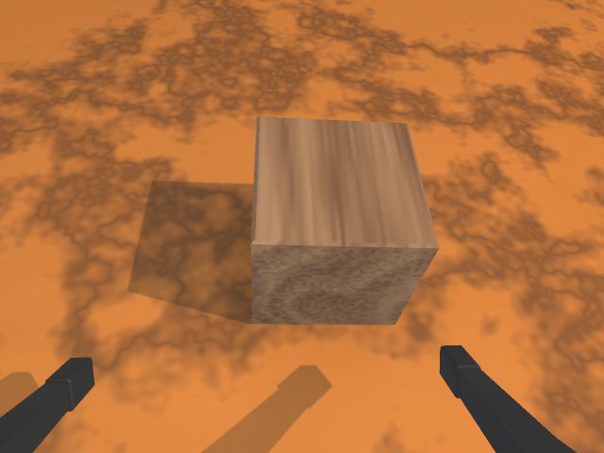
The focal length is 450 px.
Estimate how far from the lens the cube located at 336,222 is. I need it in meters. Return JSON.
Answer:
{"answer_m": 0.151}
Estimate how far from the lens the spot at 379,410 is. I need it in meters. Return JSON.
Answer:
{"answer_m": 0.176}
Estimate how far from the lens the spot at 44,38 is. I need it in meters. Return JSON.
Answer:
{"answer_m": 0.302}
